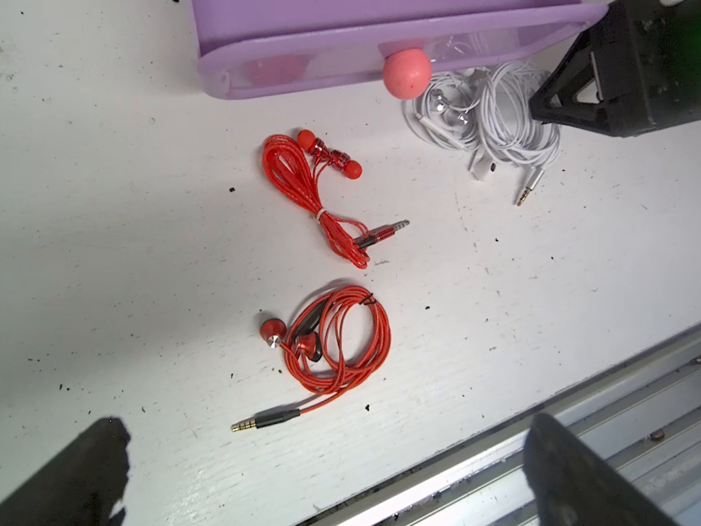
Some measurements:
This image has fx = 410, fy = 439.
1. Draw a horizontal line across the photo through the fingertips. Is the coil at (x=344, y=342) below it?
No.
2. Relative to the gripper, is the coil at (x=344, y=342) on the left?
No.
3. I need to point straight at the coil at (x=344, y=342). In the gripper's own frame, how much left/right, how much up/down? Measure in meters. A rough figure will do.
Right 0.01 meters; down 0.10 meters.
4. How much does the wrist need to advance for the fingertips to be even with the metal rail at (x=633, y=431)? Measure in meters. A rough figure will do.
0.13 meters.
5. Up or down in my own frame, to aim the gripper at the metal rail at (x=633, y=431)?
Down.
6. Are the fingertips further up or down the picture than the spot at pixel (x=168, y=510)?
Up.
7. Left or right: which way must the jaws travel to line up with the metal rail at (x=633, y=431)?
Right.
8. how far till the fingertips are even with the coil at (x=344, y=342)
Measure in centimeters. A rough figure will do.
13 centimeters.
